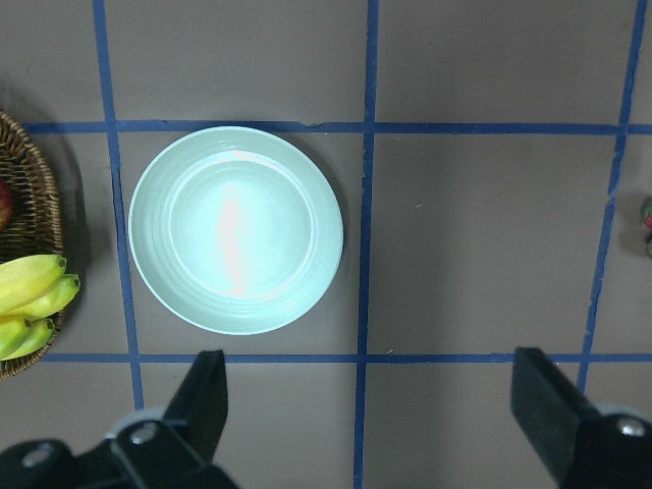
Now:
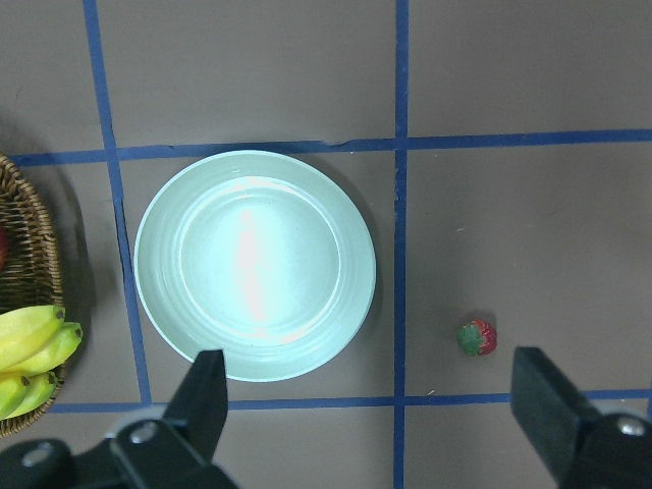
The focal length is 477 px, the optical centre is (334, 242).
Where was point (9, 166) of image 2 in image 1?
[20, 131]
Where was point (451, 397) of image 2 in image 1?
[408, 356]
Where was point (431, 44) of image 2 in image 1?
[397, 41]
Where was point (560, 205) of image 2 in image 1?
[506, 187]
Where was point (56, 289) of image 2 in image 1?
[57, 244]
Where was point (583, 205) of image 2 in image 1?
[525, 188]
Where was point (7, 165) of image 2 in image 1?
[18, 130]
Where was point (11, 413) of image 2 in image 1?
[11, 354]
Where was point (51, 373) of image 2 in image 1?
[49, 319]
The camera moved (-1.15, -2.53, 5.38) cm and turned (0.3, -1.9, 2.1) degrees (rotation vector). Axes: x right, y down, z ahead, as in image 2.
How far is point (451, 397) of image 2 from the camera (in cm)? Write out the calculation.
Match in image 1: (408, 356)
Lens distortion: small
Without the rotation = (408, 356) rotated by (-0.3, 1.9, -2.1) degrees = (429, 356)
Disparity in y = 356 − 397 = -41 px
Pixels from centre = 356 − 242 = 114 px
Depth = (focal length × move down − pixels from centre × move ahead) ÷ disparity = (477 × (-2.53) − 114 × 5.38) ÷ (-41) = (-1206.81 − 613.32) ÷ (-41) = -1820.13 ÷ (-41) = 44.4 cm
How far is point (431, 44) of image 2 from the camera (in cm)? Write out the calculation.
Match in image 1: (397, 41)
Lens distortion: small
Without the rotation = (397, 41) rotated by (-0.3, 1.9, -2.1) degrees = (406, 41)
Disparity in x = 406 − 431 = -25 px
Pixels from centre = 406 − 334 = 72 px
Depth = (focal length × move right − pixels from centre × move ahead) ÷ disparity = (477 × (-1.15) − 72 × 5.38) ÷ (-25) = (-548.55 − 387.36) ÷ (-25) = -935.91 ÷ (-25) = 37.4 cm
